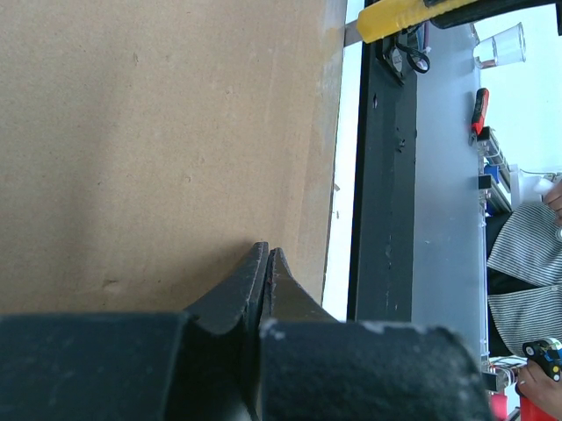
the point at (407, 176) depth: 438 millimetres
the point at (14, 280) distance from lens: 85 millimetres
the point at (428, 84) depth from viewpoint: 535 millimetres
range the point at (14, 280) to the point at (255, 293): 61 millimetres
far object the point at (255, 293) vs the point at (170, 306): The point at (170, 306)
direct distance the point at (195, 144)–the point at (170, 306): 58 millimetres
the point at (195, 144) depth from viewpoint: 127 millimetres
